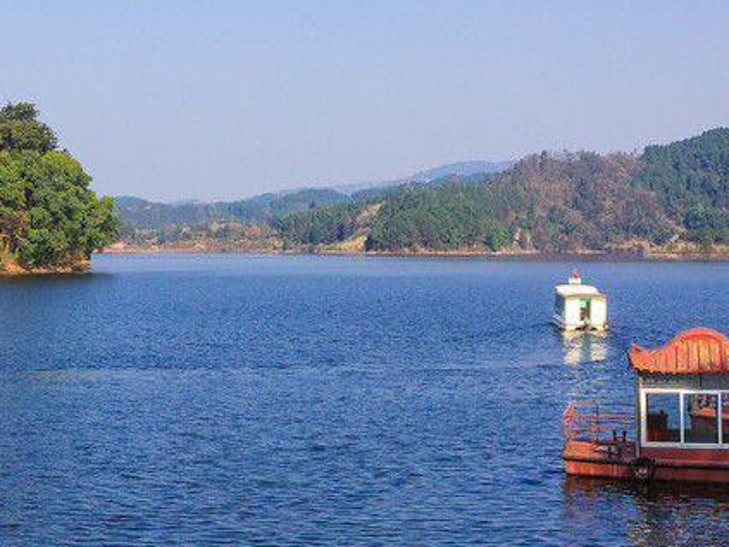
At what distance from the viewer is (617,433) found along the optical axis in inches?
2092

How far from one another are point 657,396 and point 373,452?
1177 centimetres

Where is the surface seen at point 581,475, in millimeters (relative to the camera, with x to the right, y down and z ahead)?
(7929, 7596, 51453)

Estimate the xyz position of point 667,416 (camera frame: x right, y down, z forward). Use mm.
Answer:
(11269, 5482, 52795)

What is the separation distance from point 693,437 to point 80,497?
22.5 m

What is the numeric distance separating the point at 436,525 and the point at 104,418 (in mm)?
27648

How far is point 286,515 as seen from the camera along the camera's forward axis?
43858 millimetres

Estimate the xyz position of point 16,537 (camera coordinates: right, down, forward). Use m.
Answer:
(-10.72, 8.20, 39.58)

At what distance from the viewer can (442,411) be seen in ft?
232

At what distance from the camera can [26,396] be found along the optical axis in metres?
73.6

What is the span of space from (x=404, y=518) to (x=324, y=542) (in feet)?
14.9

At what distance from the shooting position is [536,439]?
61.8 meters

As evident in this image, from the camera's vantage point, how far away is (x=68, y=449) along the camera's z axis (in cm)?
5634

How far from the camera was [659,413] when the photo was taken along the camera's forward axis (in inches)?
2030

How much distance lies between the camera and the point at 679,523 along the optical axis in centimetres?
4479

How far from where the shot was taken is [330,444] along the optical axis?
59.0 metres

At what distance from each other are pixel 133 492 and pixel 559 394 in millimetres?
37665

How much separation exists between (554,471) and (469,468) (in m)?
3.21
